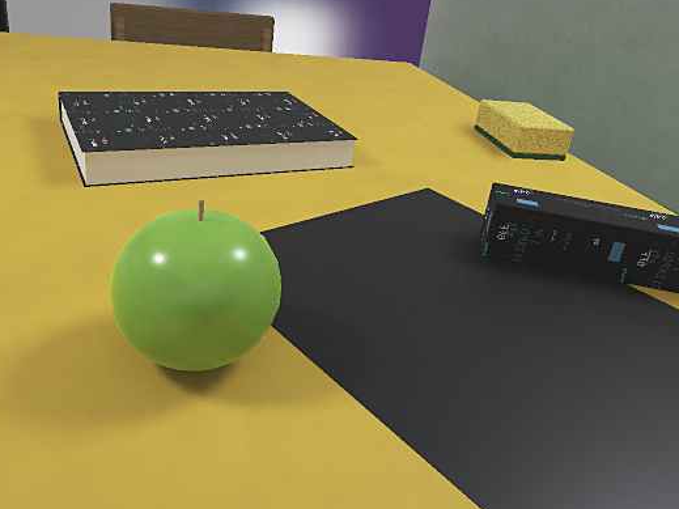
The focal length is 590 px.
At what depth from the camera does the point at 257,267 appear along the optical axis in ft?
0.870

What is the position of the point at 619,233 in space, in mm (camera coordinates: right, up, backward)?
(194, 15, -409)

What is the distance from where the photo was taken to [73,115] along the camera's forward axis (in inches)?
19.70

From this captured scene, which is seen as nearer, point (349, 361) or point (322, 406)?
point (322, 406)

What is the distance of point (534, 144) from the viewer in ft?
2.130

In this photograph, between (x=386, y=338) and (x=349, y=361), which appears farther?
(x=386, y=338)

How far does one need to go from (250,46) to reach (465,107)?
0.946 m

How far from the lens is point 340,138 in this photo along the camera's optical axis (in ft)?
1.780

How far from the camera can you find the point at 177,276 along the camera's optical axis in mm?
248

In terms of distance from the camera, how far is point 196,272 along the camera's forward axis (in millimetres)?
250

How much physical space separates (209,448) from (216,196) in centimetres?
25.1

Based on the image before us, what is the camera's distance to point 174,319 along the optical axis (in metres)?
0.249

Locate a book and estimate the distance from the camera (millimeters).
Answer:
(196,135), 497 millimeters

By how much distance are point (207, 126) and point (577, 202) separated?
0.316m

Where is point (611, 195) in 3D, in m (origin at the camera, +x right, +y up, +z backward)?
(0.272, 0.059, -0.588)

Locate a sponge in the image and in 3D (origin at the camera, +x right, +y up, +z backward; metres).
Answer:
(523, 130), at (0.201, 0.136, -0.637)

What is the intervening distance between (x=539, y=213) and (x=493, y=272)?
0.172ft

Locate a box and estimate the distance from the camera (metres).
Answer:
[631, 245], 0.411 metres

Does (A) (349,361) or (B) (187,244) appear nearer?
(B) (187,244)

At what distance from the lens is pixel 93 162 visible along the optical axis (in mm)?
444
